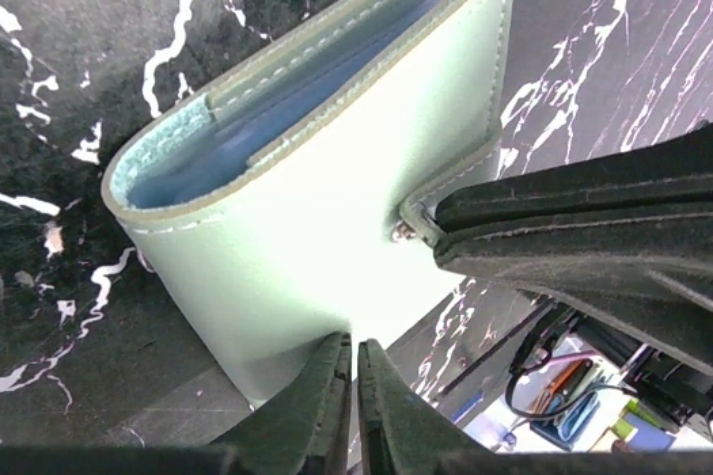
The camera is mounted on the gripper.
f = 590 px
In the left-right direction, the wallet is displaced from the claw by 1.0 cm left.
